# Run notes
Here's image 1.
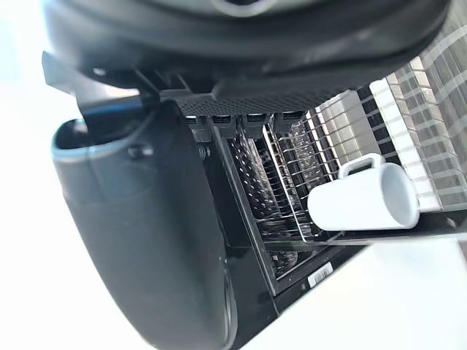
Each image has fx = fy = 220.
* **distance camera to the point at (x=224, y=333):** 3.2 inches
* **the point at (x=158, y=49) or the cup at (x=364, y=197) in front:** the point at (x=158, y=49)
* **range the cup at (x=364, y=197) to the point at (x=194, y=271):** 10.1 inches
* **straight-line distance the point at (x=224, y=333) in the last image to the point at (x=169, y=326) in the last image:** 0.9 inches
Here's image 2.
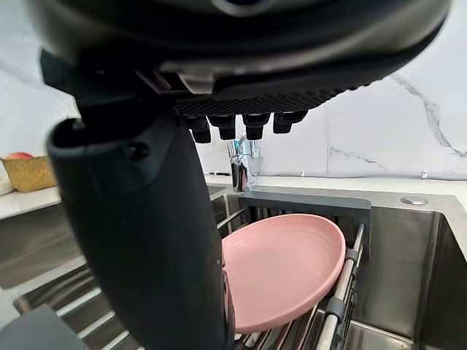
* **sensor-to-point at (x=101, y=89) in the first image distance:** 1.8 inches
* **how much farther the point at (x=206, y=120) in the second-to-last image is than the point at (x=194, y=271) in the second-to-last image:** 2.2 inches
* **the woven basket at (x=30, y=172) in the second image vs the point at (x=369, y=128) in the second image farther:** the woven basket at (x=30, y=172) in the second image
